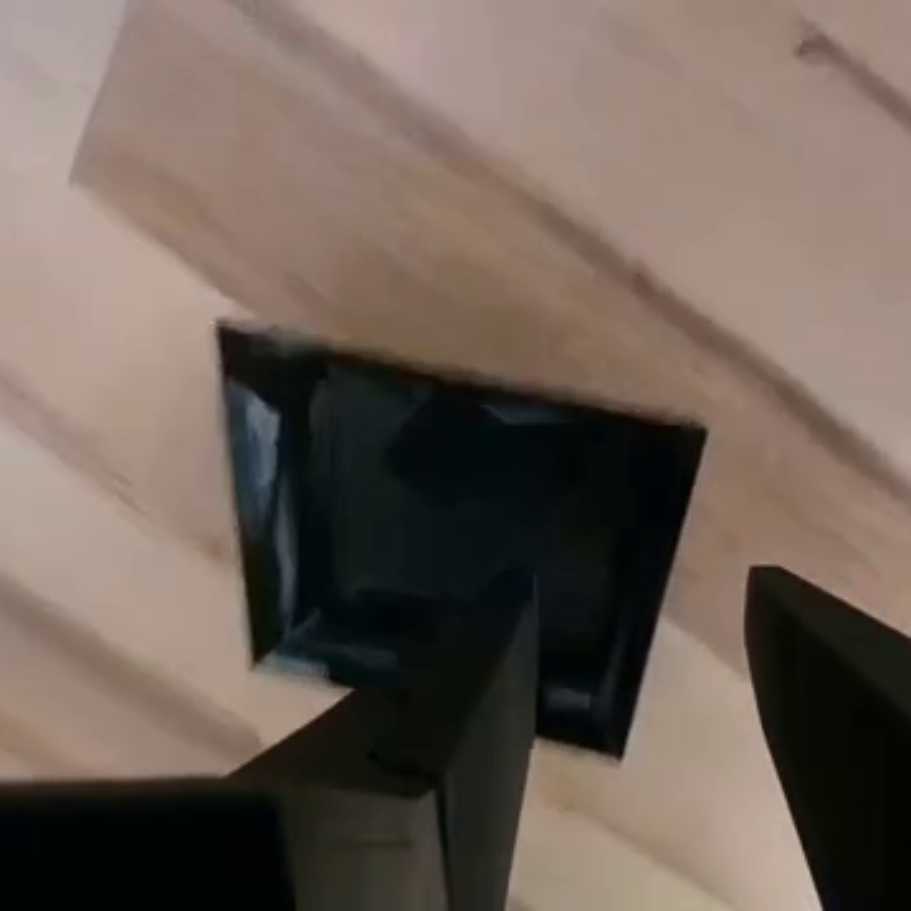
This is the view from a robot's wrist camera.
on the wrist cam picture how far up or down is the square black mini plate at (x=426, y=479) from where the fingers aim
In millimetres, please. 6mm up in the wrist view.
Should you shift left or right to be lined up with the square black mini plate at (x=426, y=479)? Left, that's it.
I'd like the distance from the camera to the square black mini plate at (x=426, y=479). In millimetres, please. Its depth is about 131mm.
